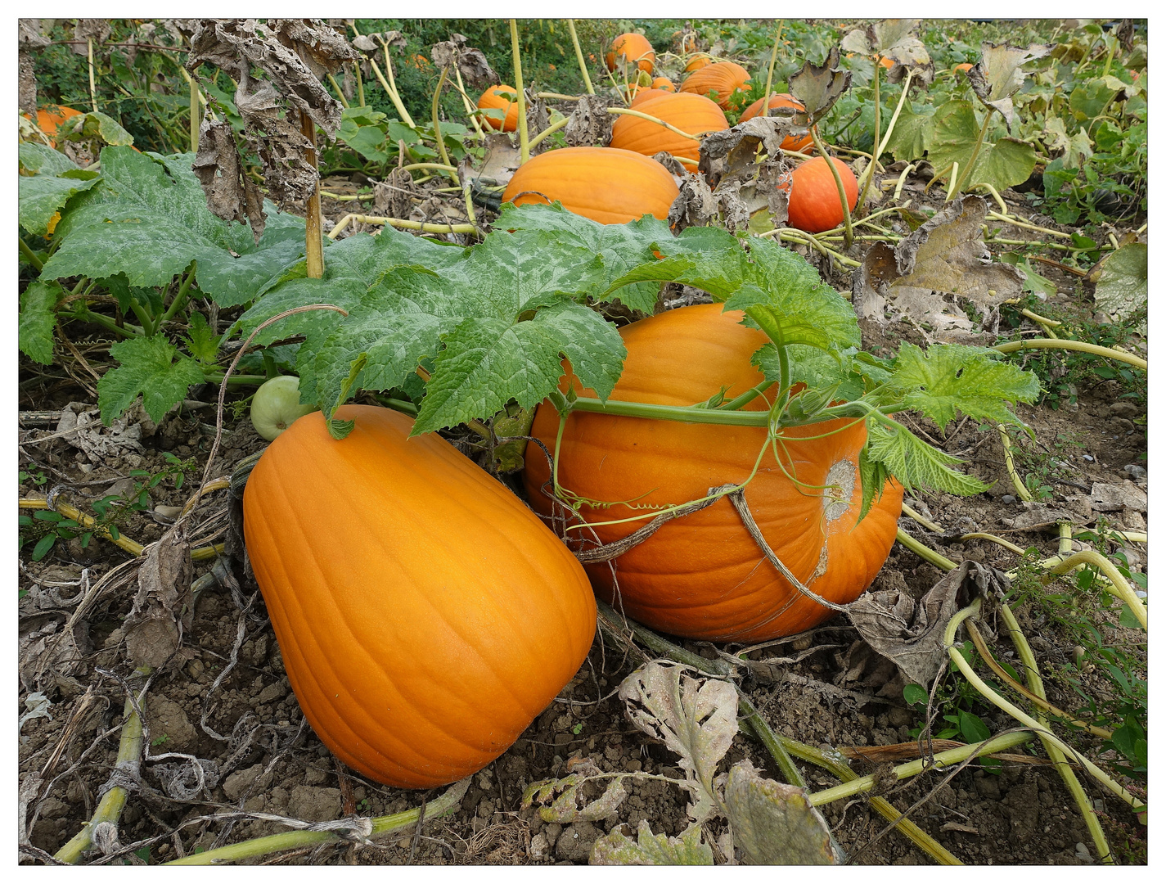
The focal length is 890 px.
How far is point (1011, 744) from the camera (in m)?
0.906
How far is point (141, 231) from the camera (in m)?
1.080
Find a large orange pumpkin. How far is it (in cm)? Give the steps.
Location: (411, 598)
Endpoints: (295, 423), (509, 746)
Apparent span = √((509 − 295)² + (746 − 423)²) = 387 px
Real span ≈ 37.3 cm
Depth = focal length × real span ÷ apparent span = 890 × 37.3 ÷ 387 = 85.8 cm
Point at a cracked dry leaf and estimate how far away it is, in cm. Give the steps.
Location: (940, 272)
Endpoints: (859, 299), (1015, 267)
Apparent span = √((1015 − 859)² + (299 − 267)²) = 159 px
Real span ≈ 21.9 cm
Depth = focal length × real span ÷ apparent span = 890 × 21.9 ÷ 159 = 122.6 cm
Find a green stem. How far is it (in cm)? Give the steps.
Location: (326, 837)
Endpoints: (164, 863), (461, 800)
Apparent span = √((461 − 164)² + (863 − 800)²) = 304 px
Real span ≈ 27.9 cm
Depth = focal length × real span ÷ apparent span = 890 × 27.9 ÷ 304 = 81.7 cm
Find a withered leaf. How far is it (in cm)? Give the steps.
Location: (921, 618)
Endpoints: (871, 647), (1003, 573)
Apparent span = √((1003 − 871)² + (647 − 573)²) = 151 px
Real span ≈ 17.3 cm
Depth = focal length × real span ÷ apparent span = 890 × 17.3 ÷ 151 = 102.0 cm
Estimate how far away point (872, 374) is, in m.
0.859
